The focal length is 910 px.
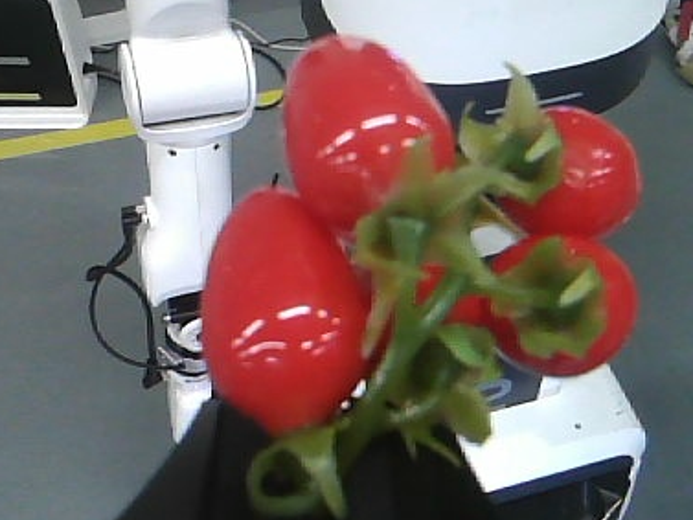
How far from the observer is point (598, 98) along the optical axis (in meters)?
0.68

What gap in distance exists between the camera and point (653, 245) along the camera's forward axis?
1680 millimetres

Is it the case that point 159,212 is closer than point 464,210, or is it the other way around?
point 464,210

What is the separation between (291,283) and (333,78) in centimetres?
2.4

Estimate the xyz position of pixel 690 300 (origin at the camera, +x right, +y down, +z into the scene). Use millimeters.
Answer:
(589, 68, 1593)

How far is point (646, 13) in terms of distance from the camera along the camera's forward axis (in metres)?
0.65

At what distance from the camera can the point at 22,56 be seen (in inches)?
70.78

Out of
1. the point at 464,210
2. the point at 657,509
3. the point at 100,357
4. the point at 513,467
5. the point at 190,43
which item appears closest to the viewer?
the point at 464,210

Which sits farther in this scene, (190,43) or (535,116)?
(190,43)

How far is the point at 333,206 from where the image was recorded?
0.10 metres

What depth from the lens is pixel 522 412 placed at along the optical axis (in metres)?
1.10

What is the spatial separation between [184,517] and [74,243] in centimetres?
167.8

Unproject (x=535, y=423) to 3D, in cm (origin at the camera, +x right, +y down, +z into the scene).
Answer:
(22.1, 19.1, 108.4)

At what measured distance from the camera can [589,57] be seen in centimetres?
65.1

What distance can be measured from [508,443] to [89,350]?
776 millimetres

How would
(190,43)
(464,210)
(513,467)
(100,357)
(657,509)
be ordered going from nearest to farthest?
(464,210)
(190,43)
(513,467)
(657,509)
(100,357)

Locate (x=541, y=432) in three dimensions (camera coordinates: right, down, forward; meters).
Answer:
(0.225, 0.200, 1.073)

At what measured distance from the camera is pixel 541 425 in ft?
3.55

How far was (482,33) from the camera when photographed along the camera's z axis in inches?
24.12

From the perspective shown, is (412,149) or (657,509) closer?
(412,149)

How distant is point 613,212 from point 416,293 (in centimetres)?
3.9

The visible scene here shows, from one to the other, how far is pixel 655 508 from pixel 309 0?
95.8 centimetres

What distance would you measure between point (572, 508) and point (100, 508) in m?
0.68
